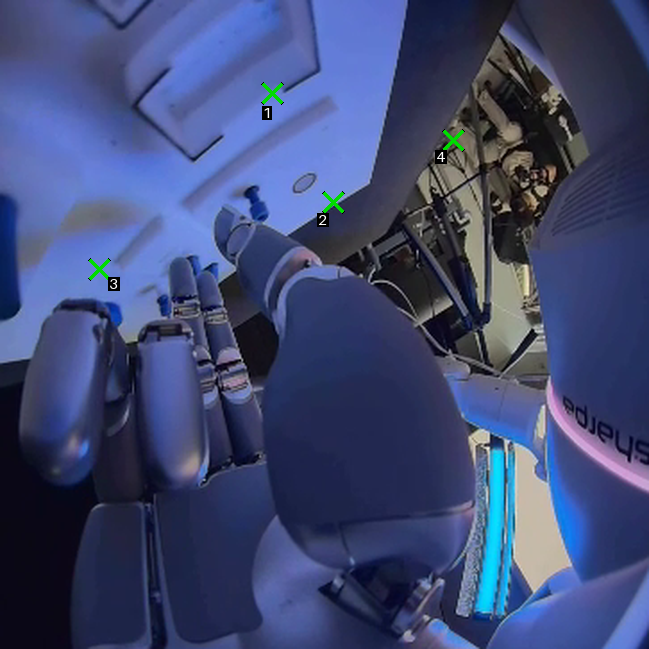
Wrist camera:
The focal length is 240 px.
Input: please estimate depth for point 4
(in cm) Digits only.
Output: 223.9
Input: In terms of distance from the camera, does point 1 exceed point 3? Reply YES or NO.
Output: NO
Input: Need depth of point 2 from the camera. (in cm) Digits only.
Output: 27.5
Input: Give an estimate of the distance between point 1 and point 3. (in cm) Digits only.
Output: 15.3
